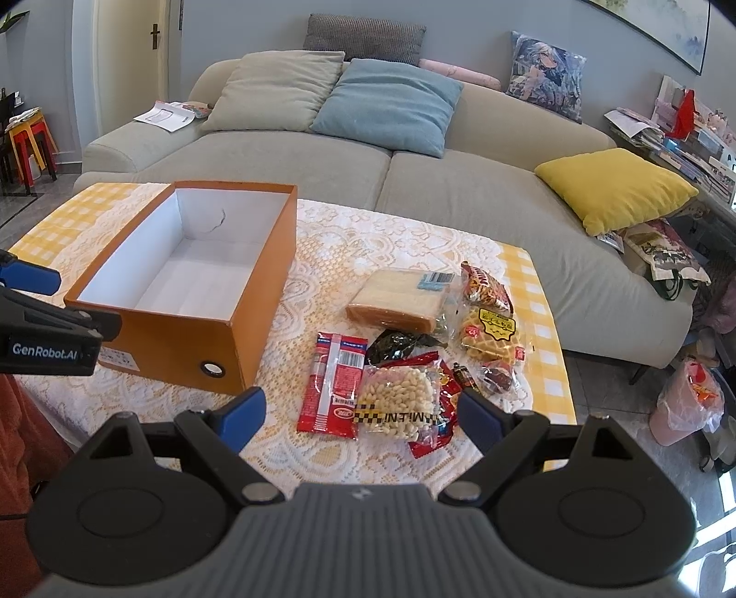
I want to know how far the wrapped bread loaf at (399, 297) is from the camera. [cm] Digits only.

43.6

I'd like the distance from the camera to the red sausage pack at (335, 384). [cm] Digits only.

36.6

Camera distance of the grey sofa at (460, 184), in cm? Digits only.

84.2

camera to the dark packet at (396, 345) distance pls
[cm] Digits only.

39.0

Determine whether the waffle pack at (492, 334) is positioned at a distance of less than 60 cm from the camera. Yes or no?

yes

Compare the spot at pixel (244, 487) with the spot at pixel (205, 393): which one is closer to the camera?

spot at pixel (244, 487)

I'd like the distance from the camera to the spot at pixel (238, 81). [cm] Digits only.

101.8

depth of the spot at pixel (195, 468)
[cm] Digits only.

7.0

